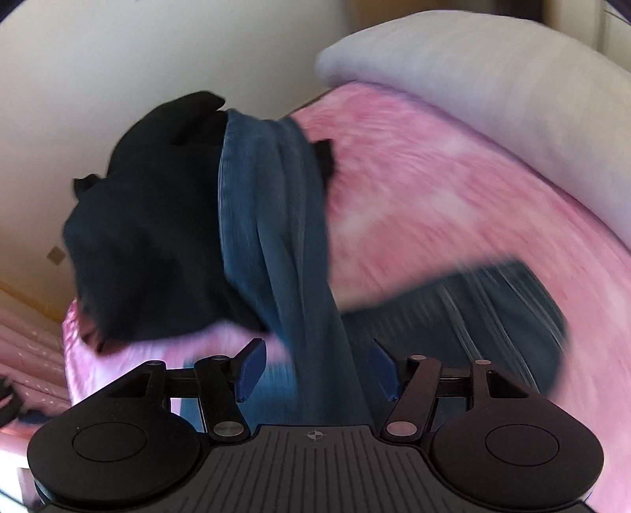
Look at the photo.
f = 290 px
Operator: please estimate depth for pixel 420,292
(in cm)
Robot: 27.7
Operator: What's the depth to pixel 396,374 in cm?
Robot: 9.1
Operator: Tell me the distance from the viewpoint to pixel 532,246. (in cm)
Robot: 26.2
